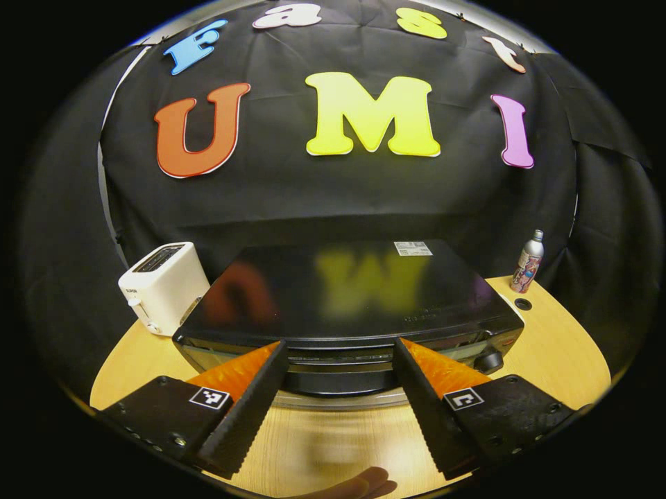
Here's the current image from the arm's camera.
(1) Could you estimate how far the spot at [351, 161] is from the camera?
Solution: About 0.455 m.
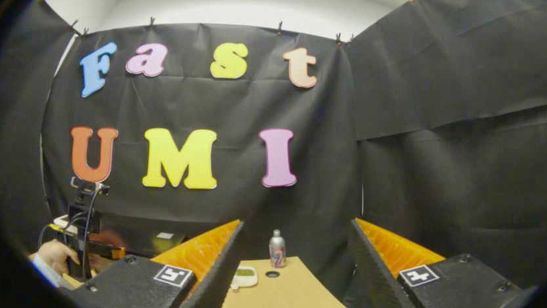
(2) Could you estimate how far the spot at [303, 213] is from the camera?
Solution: About 0.961 m.
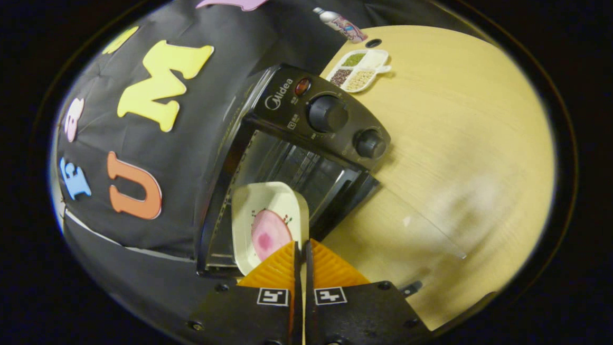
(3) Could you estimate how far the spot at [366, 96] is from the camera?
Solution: About 0.282 m.
